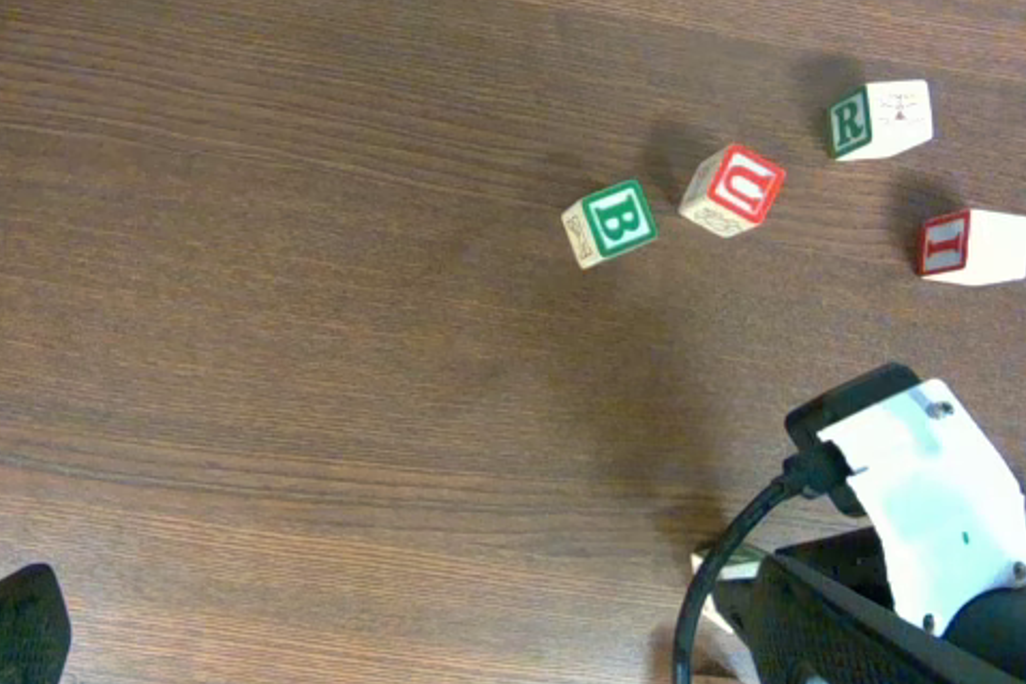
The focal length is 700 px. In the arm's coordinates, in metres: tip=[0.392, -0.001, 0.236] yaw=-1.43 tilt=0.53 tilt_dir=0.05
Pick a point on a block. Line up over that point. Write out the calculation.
Block: at (879, 116)
Spot straight below the gripper: (383, 458)
Offset right in the picture ~ 0.234 m
Offset up in the picture ~ 0.165 m
Picture right, in the arm's axes = (cos(yaw), sin(yaw)) = (cos(-1.43), sin(-1.43)) = (0.140, -0.990)
Picture up, in the arm's axes = (-sin(yaw), cos(yaw)) = (0.990, 0.140)
Move = offset right * picture right + offset up * picture up = 0.234 * (0.140, -0.990) + 0.165 * (0.990, 0.140) = (0.196, -0.209) m
Goal = tip + move = (0.392, -0.001) + (0.196, -0.209) = (0.588, -0.210) m
Length of the move = sqrt(0.196**2 + (-0.209)**2) = 0.287 m
Lined up to begin with (within 0.02 m)? 0.287 >= 0.02, so no
